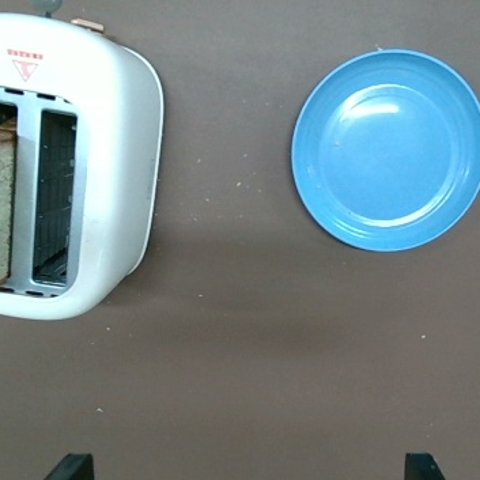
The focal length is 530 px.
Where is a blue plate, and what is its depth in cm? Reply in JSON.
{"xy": [390, 140], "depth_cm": 53.9}
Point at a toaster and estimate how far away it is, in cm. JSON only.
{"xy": [82, 95], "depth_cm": 36.6}
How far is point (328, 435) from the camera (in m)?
0.63
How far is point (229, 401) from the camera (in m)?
0.61
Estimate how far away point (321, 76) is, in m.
0.53
